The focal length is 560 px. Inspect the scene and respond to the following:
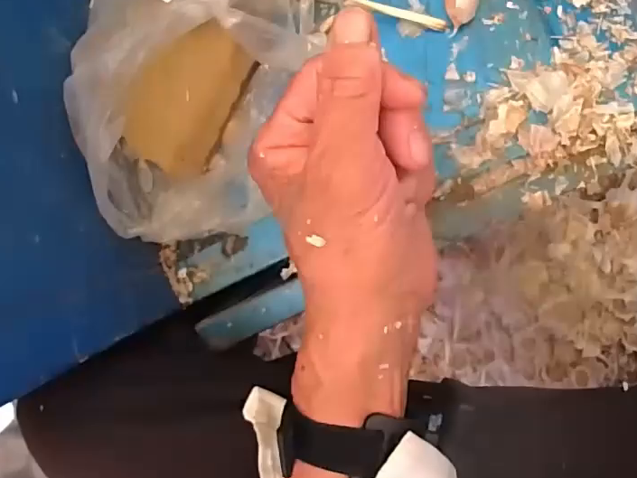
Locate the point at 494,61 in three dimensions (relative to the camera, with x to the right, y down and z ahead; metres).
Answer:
(0.094, -0.101, 0.290)

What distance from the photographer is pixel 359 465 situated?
0.706ft

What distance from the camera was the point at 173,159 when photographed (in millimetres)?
301

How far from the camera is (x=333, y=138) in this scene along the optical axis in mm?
181

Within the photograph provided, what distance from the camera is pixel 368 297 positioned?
19.8 centimetres

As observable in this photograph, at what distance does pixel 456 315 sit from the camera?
1.772 ft

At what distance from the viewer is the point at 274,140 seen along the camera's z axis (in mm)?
212

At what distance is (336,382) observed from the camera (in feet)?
0.68

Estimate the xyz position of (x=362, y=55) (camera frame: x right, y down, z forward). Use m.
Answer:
(0.012, -0.062, 0.182)

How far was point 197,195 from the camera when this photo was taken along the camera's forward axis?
311 mm

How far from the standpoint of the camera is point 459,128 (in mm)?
297
